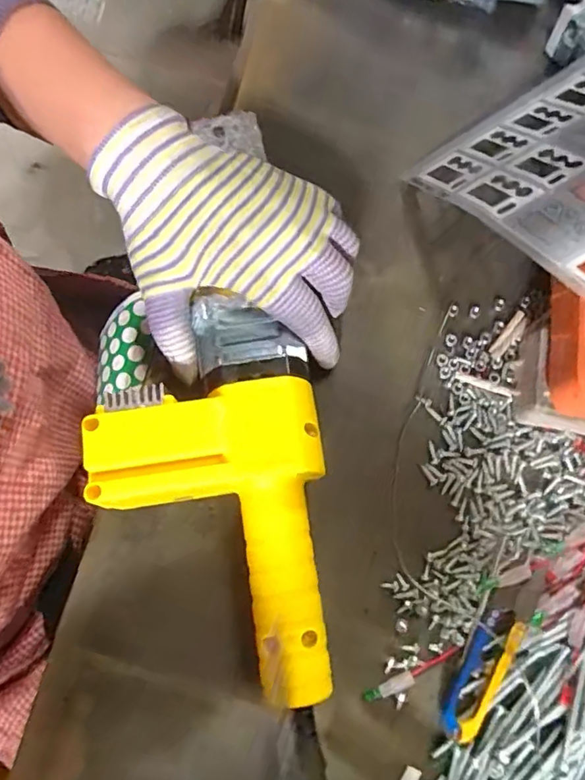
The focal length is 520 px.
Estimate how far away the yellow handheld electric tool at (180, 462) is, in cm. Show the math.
Edges: (262, 310), (272, 705)
Real size parallel to the image plane: about 20.6 cm
Size in the image = sqrt((272 - 262)^2 + (705 - 310)^2) = 395 px
Distance = focal length * real size / size in the image = 520 * 20.6 / 395 = 27.1 cm
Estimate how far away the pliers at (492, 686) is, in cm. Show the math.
Edges: (515, 621), (459, 742)
Real size parallel to the image plane: about 7.0 cm
Size in the image = sqrt((515 - 459)^2 + (742 - 621)^2) = 133 px
Distance = focal length * real size / size in the image = 520 * 7.0 / 133 = 27.4 cm
